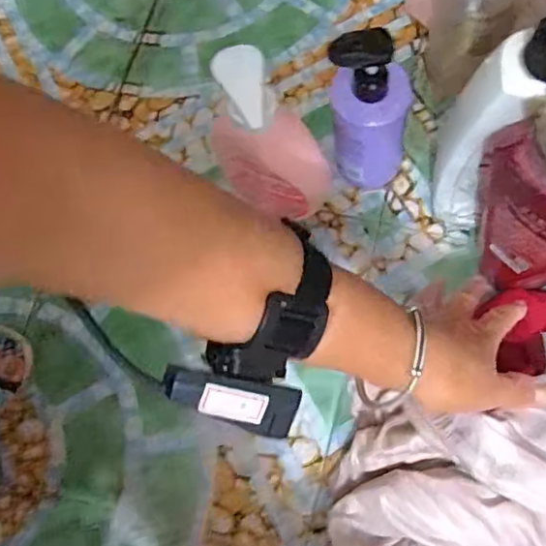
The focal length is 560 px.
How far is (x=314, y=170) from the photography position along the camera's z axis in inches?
17.57

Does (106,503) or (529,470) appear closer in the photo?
(529,470)

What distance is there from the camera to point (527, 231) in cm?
34.0

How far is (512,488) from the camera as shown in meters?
0.36

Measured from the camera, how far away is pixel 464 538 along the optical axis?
0.38m

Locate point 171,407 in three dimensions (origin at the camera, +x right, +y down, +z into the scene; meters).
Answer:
(-0.083, 0.114, 0.508)

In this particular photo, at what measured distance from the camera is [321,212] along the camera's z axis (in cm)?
52.3

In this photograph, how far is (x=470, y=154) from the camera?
38.3 cm

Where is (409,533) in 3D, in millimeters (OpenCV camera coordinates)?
(98, 183, 395)

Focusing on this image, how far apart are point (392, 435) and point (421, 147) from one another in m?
0.27

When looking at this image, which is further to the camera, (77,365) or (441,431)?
(77,365)

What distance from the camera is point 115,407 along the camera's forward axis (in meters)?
0.52

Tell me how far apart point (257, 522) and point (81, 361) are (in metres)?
0.21

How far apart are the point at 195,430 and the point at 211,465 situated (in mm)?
32

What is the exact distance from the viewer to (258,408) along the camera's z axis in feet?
0.97

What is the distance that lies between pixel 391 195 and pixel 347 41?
0.582 feet

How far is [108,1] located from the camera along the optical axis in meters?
0.64

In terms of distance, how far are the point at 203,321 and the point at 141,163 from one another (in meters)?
0.07

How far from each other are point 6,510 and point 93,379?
12.1cm

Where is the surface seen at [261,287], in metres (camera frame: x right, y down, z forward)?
(-0.003, 0.006, 0.258)

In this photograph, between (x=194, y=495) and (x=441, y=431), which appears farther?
(x=194, y=495)
